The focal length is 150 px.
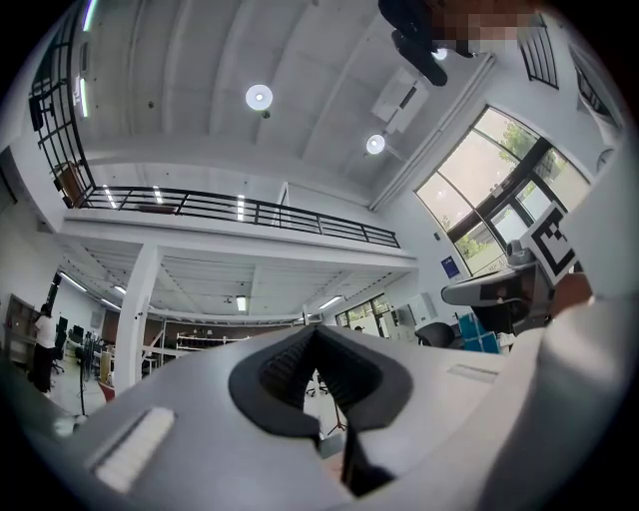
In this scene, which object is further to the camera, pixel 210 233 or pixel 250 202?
pixel 250 202

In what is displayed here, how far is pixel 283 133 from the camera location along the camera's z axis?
376.0 centimetres

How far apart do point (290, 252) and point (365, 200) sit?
377.8cm

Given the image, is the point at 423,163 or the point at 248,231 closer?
the point at 248,231

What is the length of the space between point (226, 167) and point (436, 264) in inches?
229.45

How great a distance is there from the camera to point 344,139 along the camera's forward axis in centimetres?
400.4

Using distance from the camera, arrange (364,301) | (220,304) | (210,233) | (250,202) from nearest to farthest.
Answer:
(210,233)
(250,202)
(220,304)
(364,301)

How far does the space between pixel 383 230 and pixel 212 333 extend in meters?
7.744

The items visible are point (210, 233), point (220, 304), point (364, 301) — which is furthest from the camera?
point (364, 301)

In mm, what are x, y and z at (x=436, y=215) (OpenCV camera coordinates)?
(3339, -1093, 3504)

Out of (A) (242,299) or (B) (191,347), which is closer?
(A) (242,299)

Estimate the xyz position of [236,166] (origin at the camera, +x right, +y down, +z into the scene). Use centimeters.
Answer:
(-204.3, -222.2, 322.1)

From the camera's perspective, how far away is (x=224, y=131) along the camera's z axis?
3.354 metres

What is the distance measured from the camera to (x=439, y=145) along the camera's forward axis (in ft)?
10.507

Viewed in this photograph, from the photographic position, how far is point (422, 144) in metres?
3.158

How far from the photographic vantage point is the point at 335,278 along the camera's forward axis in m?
3.768

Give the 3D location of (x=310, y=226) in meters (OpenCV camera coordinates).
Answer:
(-0.150, -0.577, 3.058)

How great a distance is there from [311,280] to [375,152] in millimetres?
3843

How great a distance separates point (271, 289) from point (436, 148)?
6.332m

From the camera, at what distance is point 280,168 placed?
12.616 ft

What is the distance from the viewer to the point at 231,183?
471.4cm

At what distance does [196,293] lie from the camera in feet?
10.774

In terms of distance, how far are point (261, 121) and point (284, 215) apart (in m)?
3.199
